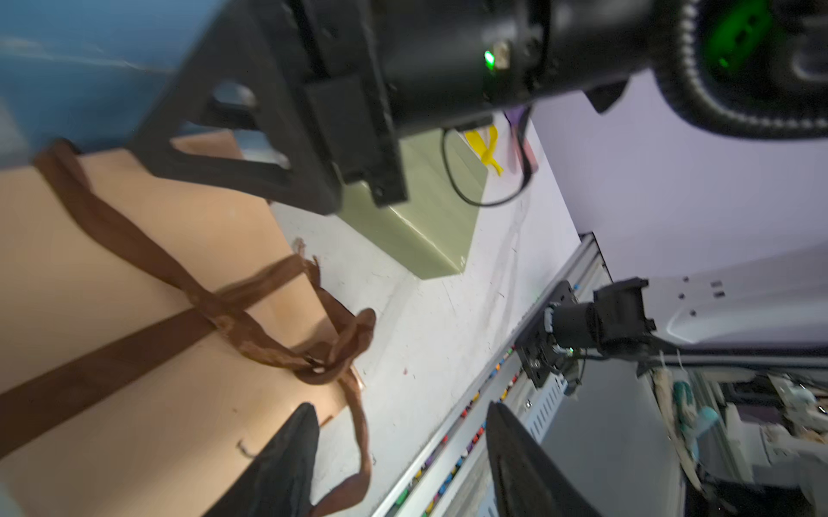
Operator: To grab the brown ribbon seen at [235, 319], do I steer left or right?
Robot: left
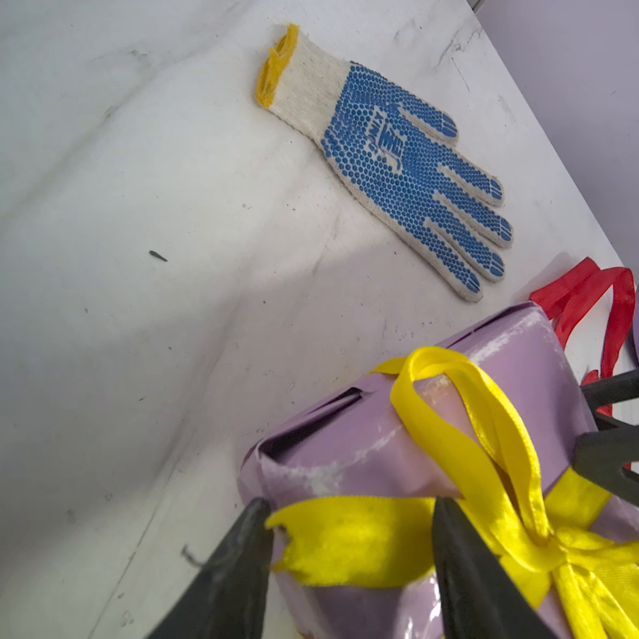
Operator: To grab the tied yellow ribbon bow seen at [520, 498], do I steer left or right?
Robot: right
